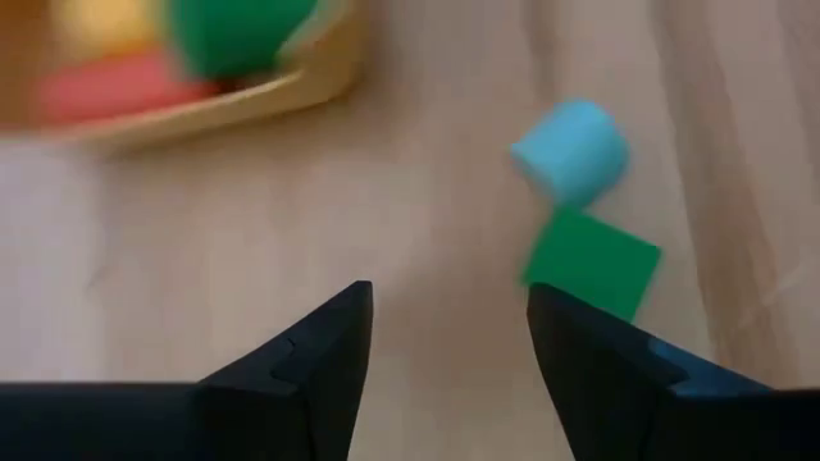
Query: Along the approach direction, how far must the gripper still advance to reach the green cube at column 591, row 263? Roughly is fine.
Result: 3cm
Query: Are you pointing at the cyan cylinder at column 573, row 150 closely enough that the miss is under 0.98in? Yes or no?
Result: no
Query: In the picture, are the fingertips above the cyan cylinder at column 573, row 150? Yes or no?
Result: no
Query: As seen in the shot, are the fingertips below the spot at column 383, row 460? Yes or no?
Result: no
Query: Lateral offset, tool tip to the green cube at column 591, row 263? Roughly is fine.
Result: 5cm right
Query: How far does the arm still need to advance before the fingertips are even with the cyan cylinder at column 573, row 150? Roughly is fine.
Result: 5cm
